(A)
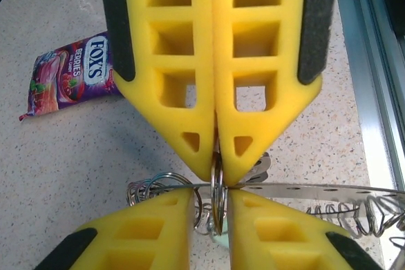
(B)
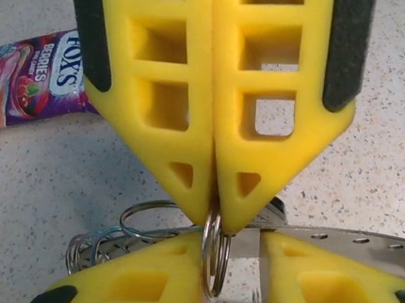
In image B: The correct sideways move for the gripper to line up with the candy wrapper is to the left.
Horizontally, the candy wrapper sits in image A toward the left.
